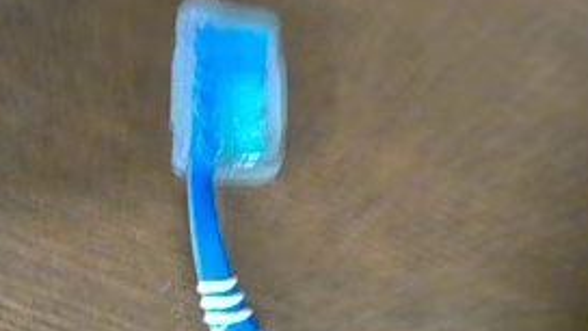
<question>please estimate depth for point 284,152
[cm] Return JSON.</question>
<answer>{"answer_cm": 16.6}</answer>
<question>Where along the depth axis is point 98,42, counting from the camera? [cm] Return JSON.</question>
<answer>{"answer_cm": 16.6}</answer>
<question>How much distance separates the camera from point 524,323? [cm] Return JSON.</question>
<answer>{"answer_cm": 16.5}</answer>
